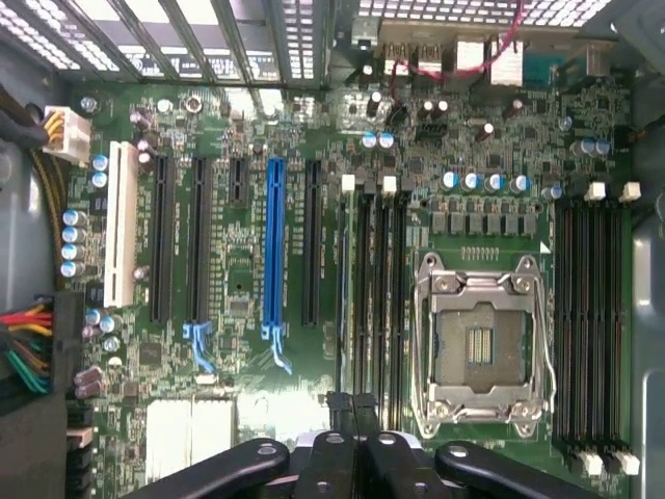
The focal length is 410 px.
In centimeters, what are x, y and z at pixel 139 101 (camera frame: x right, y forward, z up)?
(-10.7, 22.7, 8.5)

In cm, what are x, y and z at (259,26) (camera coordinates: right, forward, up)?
(-3.1, 17.3, 9.7)

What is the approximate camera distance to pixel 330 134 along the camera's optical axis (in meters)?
0.231

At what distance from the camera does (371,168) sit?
231mm

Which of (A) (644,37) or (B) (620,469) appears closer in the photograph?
(A) (644,37)

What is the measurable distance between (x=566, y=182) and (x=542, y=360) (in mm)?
103

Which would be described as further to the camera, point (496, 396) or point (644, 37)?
point (496, 396)

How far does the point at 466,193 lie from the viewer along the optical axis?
9.17 inches

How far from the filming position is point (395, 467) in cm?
8.6

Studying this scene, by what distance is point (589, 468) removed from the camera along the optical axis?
8.42 inches

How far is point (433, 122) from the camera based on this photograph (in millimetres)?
226

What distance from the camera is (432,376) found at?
0.226 metres

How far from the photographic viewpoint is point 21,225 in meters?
0.200

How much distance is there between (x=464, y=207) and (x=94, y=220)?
0.207 meters

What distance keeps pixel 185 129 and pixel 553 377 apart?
24.6 cm

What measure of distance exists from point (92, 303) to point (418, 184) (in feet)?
0.621

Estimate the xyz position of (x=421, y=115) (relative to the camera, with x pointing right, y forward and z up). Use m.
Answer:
(0.050, 0.229, 0.078)

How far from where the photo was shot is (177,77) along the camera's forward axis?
222 millimetres

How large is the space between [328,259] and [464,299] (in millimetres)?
78

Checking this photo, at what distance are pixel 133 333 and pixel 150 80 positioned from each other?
14.0 centimetres
